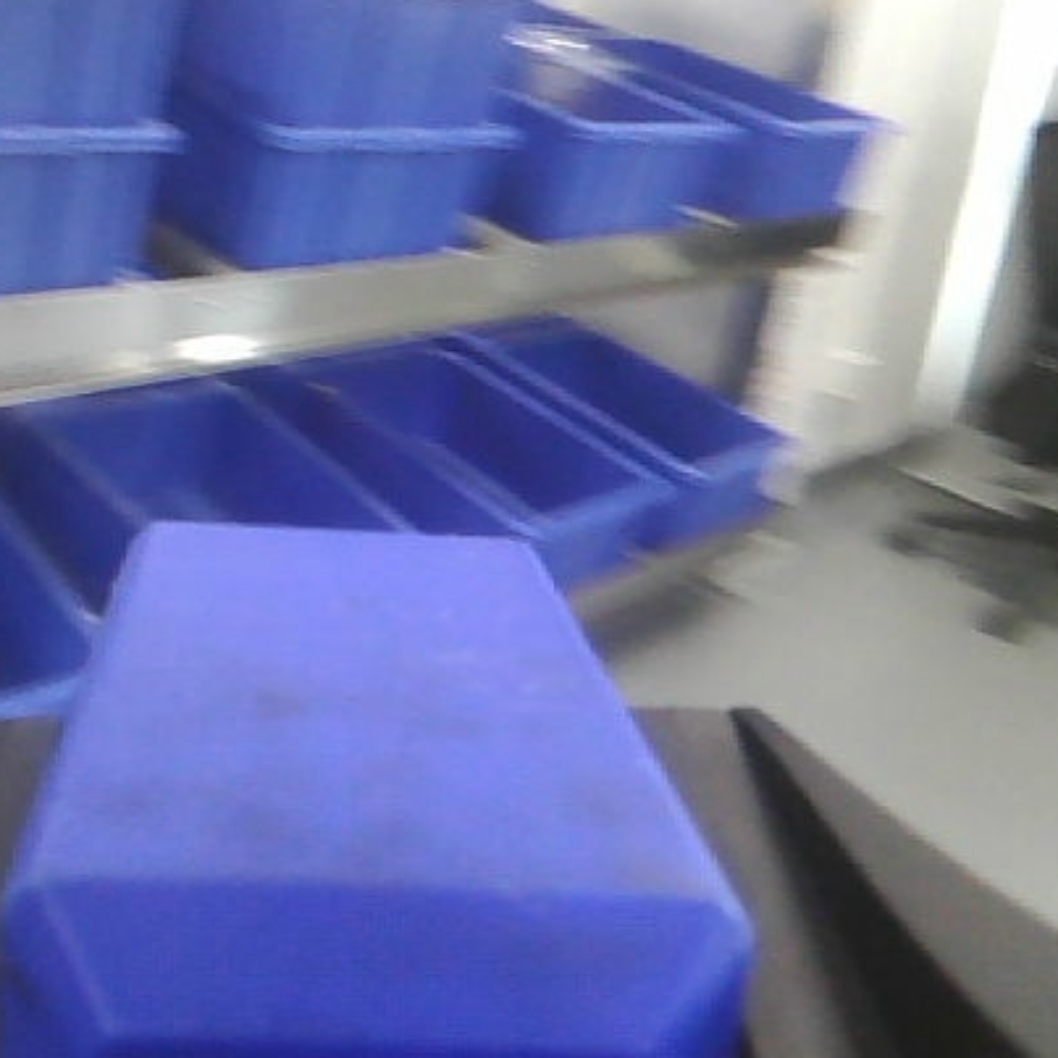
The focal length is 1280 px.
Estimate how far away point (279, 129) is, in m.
1.214
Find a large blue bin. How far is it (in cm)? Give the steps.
Location: (360, 857)
Edge pixels: (30, 823), (691, 823)
Apparent size = 691 - 30 = 661 px
True size: about 4.0 cm
Depth = focal length * true size / apparent size = 1280 * 4.0 / 661 = 7.7 cm
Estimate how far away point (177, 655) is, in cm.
9.6
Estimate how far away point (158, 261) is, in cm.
126.5
